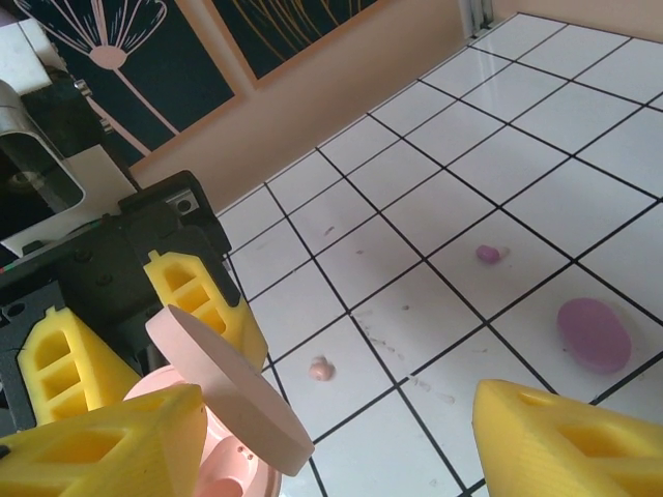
Is the purple oval case's width under 60 mm? Yep
Please report the distance between the lens and the purple oval case. Around 311 mm
